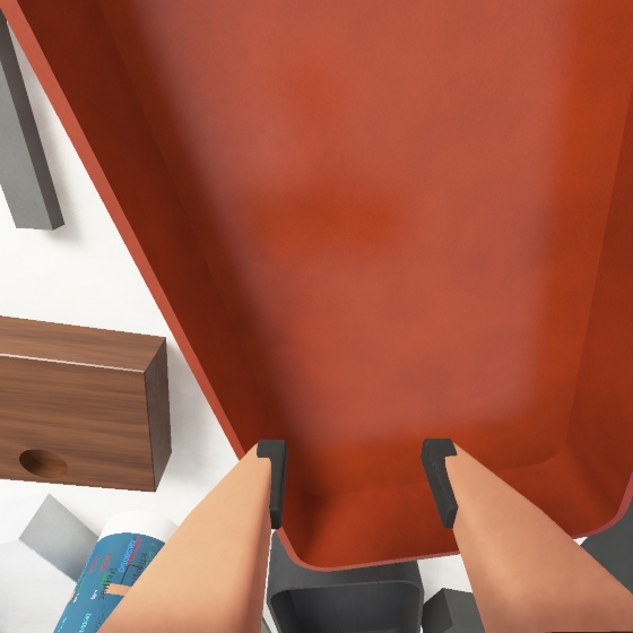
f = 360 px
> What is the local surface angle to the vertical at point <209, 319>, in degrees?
0
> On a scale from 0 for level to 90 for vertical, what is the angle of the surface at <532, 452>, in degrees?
0
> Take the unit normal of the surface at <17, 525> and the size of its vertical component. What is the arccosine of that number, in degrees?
90
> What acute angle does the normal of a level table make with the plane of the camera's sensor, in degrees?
59
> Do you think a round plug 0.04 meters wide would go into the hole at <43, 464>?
No
